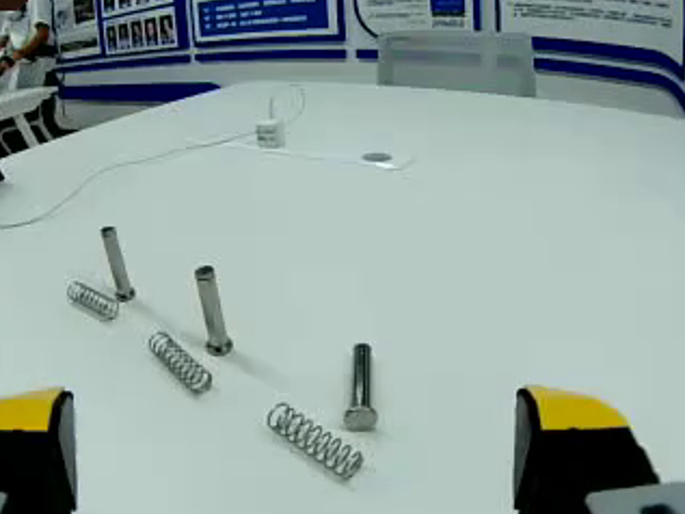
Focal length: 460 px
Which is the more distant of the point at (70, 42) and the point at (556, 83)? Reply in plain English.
The point at (70, 42) is more distant.
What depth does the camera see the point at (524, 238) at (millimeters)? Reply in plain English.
About 389 millimetres from the camera.
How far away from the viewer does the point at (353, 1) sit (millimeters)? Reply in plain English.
Looks like 2121 millimetres.
